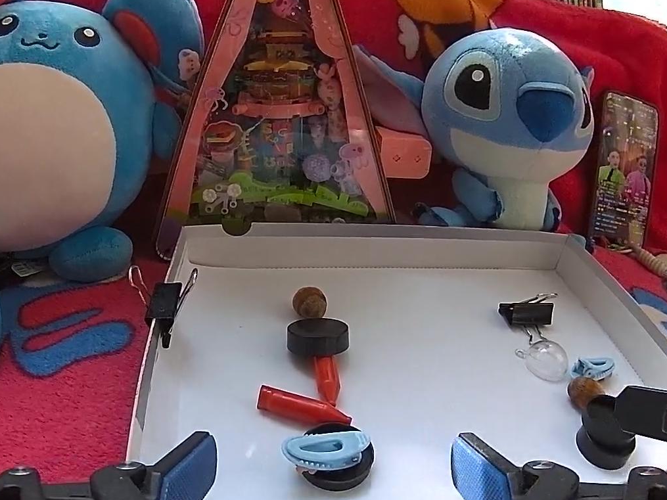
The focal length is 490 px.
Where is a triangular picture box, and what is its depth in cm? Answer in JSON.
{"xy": [279, 134], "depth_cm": 31.7}
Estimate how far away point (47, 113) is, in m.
0.232
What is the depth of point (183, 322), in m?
0.276
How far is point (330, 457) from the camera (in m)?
0.194
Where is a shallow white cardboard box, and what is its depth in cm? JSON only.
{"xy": [432, 368], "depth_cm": 26.9}
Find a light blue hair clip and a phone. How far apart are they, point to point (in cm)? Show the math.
Light blue hair clip: at (330, 451), depth ≈ 19.7 cm
Phone: at (619, 223), depth ≈ 43.8 cm
Offset in the image plane ≈ 33.2 cm
Depth offset = 43.8 − 19.7 = 24.1 cm
Distance = √(offset in the image plane² + depth offset²) = √(33.2² + 24.1²) = 41.0 cm
